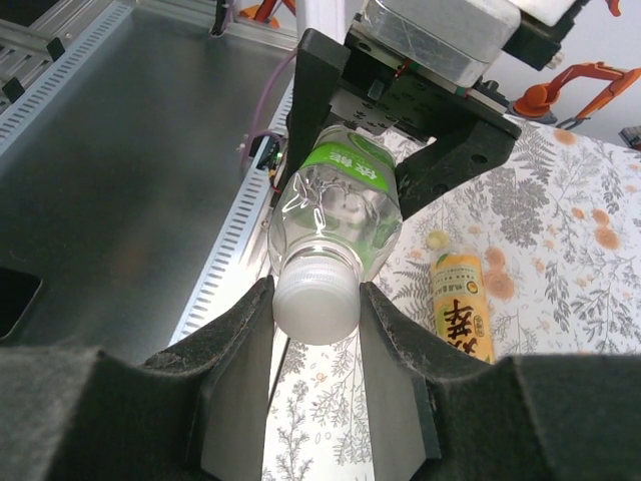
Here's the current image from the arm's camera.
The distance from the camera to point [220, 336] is 9 cm.
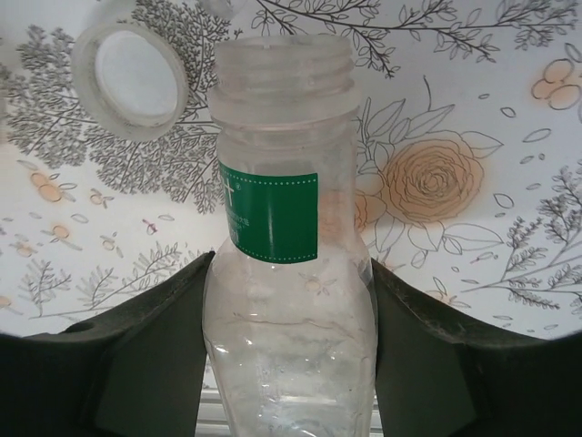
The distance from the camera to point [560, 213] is 14 cm.
